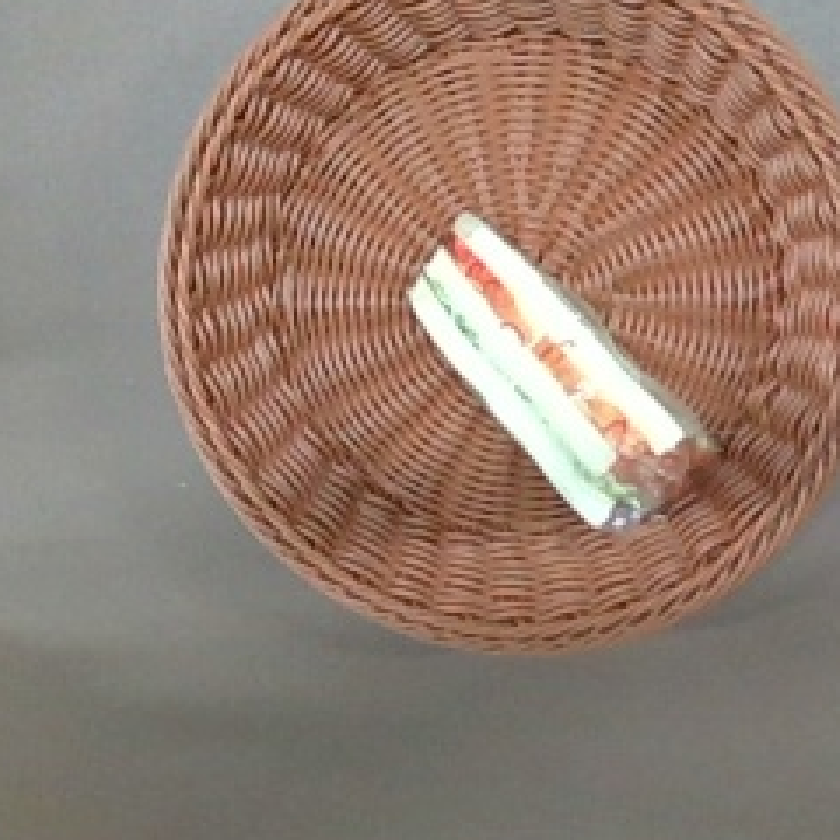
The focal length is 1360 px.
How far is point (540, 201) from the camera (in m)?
0.574
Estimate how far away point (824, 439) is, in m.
0.553
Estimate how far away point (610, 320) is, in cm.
58.4
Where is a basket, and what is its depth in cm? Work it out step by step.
Pixel: (565, 82)
Edge pixels: (266, 34), (779, 546)
Span in pixels = sqrt((779 - 266)**2 + (546 - 34)**2) = 725 px
Actual span ~ 28.9 cm
Distance = focal length * actual span / span in pixels = 1360 * 28.9 / 725 = 54.2 cm
